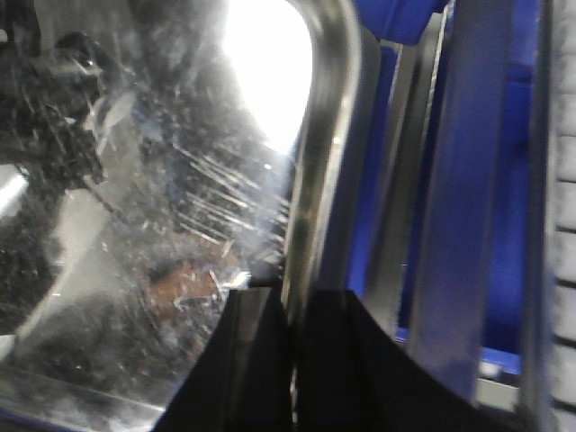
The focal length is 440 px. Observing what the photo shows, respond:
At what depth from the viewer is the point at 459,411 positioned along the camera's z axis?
6.6 centimetres

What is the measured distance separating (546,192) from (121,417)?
0.772 ft

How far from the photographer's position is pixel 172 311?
0.164 m

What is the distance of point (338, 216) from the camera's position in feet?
0.463

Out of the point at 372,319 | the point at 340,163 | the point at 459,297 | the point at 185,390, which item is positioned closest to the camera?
the point at 185,390

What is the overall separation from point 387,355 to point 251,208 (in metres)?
0.087

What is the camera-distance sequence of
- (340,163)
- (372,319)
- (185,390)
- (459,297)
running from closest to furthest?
(185,390), (372,319), (340,163), (459,297)

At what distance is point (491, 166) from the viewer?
26.5cm

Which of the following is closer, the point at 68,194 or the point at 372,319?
the point at 372,319

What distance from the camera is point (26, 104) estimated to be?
0.175m

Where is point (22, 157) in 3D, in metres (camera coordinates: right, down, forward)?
(-0.101, -0.017, 0.173)

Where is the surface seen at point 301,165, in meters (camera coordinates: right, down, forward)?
(0.005, -0.013, 0.159)

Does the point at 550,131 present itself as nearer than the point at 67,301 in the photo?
No

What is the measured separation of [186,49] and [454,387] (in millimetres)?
198

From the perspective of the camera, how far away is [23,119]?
174 millimetres

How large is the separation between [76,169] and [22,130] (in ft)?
0.086

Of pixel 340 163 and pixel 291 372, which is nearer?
pixel 291 372

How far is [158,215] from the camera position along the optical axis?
6.58 inches

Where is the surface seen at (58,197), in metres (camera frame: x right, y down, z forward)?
(-0.087, -0.001, 0.171)

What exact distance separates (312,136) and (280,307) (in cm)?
6.9

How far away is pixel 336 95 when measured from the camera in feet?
0.490

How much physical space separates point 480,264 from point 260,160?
148 mm

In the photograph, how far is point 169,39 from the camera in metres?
0.168
